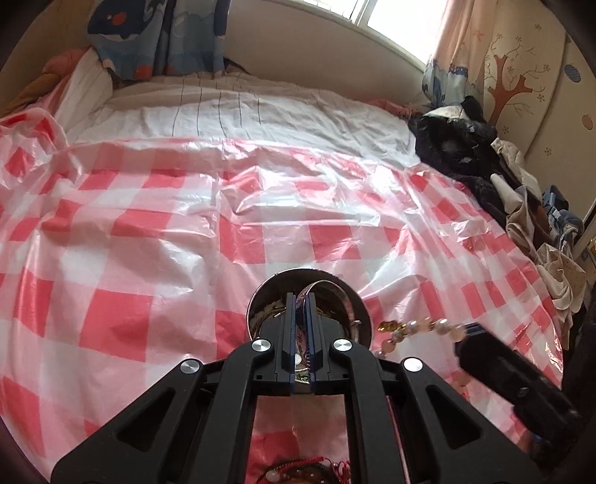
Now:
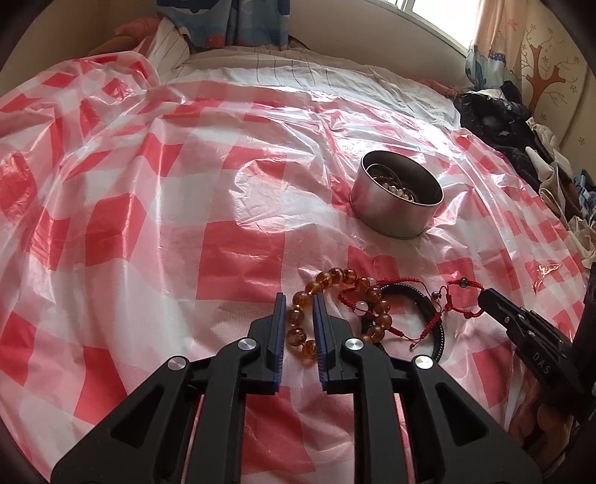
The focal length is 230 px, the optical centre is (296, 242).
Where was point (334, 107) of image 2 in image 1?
[252, 164]
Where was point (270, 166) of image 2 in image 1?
[131, 330]
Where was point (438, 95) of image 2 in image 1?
[390, 117]
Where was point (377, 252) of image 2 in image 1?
[269, 426]
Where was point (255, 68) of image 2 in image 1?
[178, 106]
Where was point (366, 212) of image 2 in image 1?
hidden
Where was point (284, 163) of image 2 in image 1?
[147, 320]
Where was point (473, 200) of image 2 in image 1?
[422, 301]
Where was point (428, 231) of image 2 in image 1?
hidden
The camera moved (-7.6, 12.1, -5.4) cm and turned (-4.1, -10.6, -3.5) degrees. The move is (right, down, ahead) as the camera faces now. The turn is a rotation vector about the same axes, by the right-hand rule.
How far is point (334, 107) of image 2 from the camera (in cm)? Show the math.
Match in image 1: (252, 164)
Lens distortion: too large to triangulate
Depth ≈ 40.0 cm
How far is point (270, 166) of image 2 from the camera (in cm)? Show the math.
Match in image 1: (131, 330)
Lens distortion: too large to triangulate
Depth ≈ 20.8 cm
